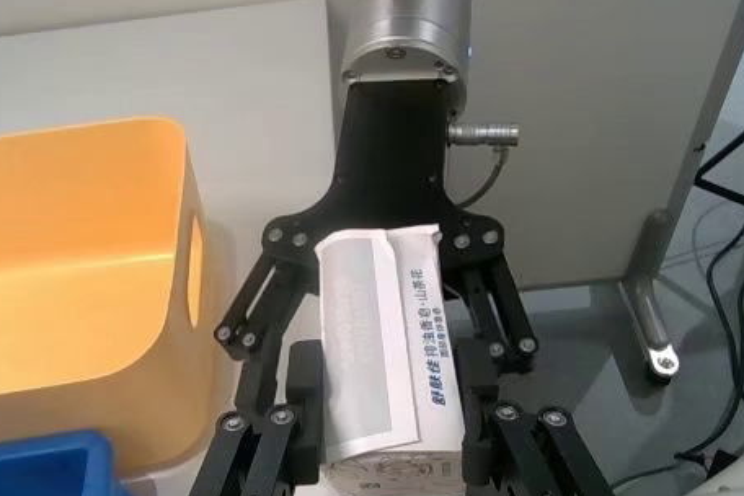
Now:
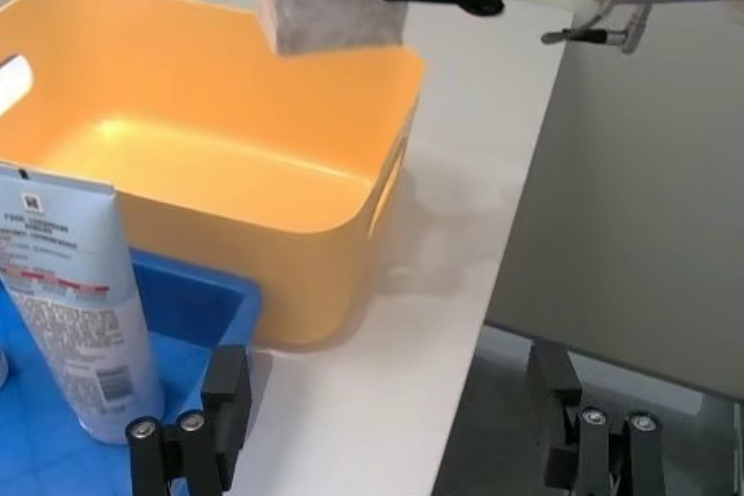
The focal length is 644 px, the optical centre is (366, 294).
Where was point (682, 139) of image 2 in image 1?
[474, 75]
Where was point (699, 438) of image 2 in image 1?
[599, 325]
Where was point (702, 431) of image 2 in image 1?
[600, 318]
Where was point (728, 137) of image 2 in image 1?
[512, 59]
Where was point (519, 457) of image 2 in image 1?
hidden
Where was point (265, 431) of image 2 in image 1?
out of view
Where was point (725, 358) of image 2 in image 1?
[592, 248]
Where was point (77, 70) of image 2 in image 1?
out of view
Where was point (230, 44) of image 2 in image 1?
out of view
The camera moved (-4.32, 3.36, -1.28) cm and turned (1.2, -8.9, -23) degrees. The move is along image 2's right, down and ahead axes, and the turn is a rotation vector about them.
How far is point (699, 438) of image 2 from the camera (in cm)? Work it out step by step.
Same point in image 1: (599, 325)
Lens distortion: small
Without the rotation = (599, 325) rotated by (-1.2, 8.9, 23) degrees = (681, 457)
Parallax in y = 457 − 438 = 19 px
Pixels from centre = 457 − 294 = 163 px
Depth = (focal length × move down − pixels from centre × move ahead) ÷ parallax = (644 × 3.36 − 163 × (-1.28)) ÷ 19 = (2163.84 − (-208.64)) ÷ 19 = 2372.48 ÷ 19 = 124.9 cm
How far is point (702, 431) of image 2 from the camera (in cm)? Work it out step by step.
Same point in image 1: (600, 318)
Lens distortion: small
Without the rotation = (600, 318) rotated by (-1.2, 8.9, 23) degrees = (685, 450)
Parallax in y = 450 − 431 = 19 px
Pixels from centre = 450 − 294 = 156 px
Depth = (focal length × move down − pixels from centre × move ahead) ÷ parallax = (644 × 3.36 − 156 × (-1.28)) ÷ 19 = (2163.84 − (-199.68)) ÷ 19 = 2363.52 ÷ 19 = 124.4 cm
